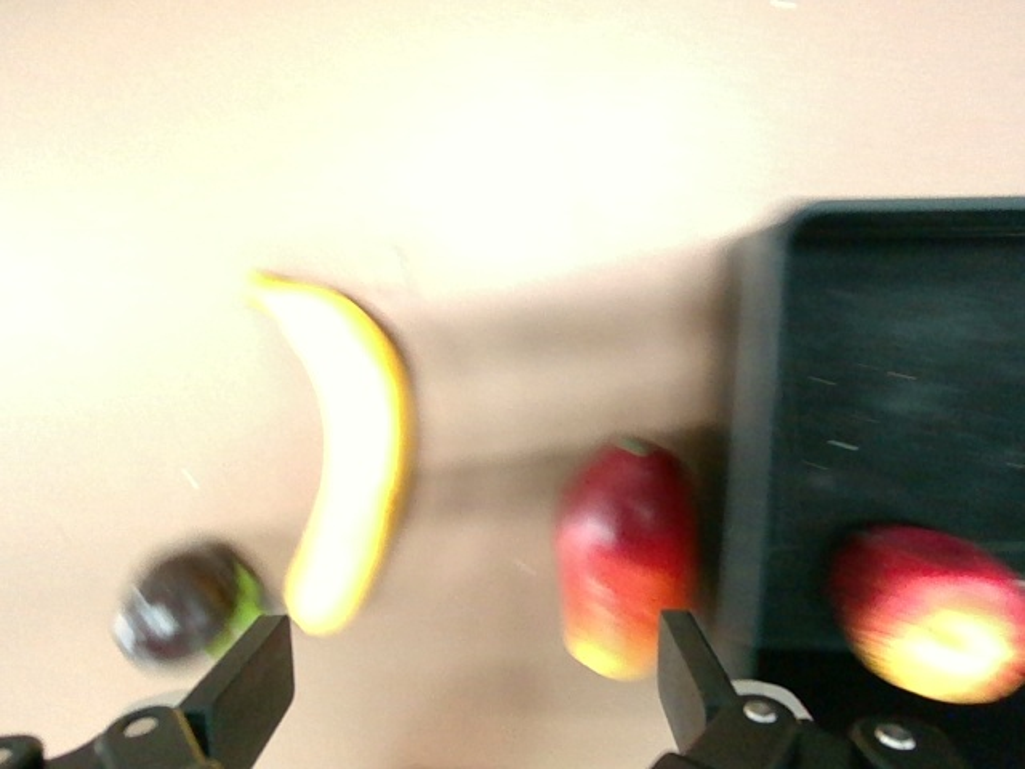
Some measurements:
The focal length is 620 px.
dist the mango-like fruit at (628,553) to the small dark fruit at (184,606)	22.3 centimetres
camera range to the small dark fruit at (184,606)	31.1 centimetres
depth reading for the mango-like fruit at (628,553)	27.4 centimetres
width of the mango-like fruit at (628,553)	6.8 centimetres
